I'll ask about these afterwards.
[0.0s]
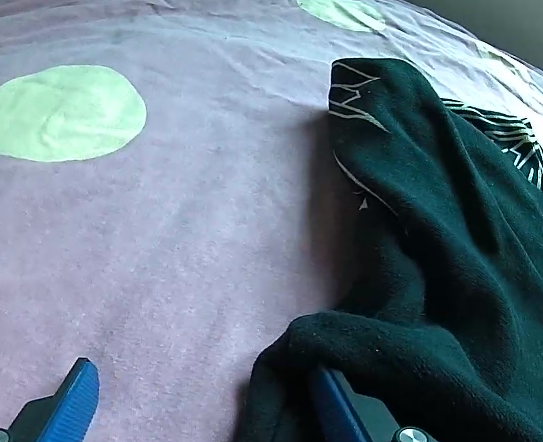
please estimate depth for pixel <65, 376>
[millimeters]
98 mm.
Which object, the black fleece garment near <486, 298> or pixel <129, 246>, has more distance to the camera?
Pixel <129, 246>.
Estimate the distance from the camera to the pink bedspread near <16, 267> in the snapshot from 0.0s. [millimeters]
117 mm.
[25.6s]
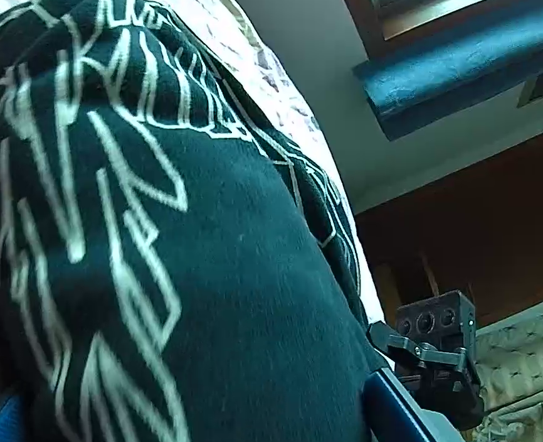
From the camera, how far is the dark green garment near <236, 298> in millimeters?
81 mm.
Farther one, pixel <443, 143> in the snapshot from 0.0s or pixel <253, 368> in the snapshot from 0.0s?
Pixel <443, 143> in the snapshot from 0.0s.
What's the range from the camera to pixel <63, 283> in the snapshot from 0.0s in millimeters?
119 mm.
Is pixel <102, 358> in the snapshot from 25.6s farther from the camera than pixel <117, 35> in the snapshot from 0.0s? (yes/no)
No.
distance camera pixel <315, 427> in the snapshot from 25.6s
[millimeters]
78 mm.
